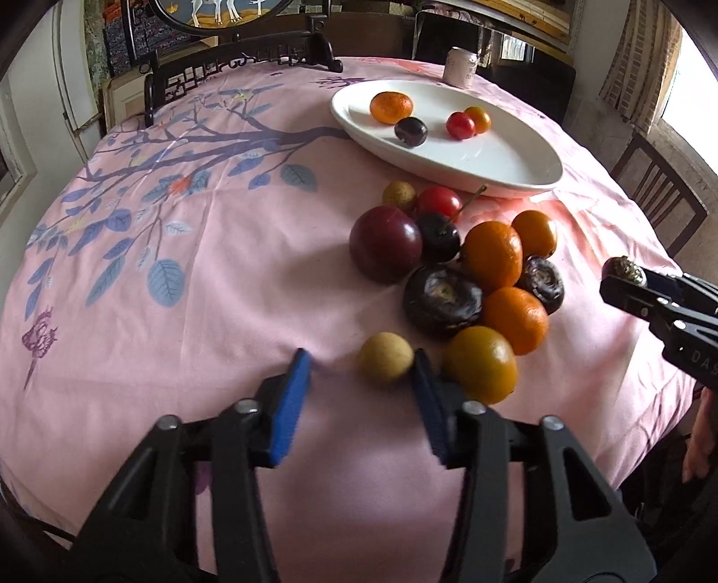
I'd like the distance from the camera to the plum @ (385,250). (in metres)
0.136

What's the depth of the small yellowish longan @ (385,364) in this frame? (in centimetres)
10.8

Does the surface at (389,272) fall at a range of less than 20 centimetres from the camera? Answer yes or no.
Yes.

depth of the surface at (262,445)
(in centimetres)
6.4

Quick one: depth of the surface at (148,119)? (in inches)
11.5

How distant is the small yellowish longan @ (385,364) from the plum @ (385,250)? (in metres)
0.057

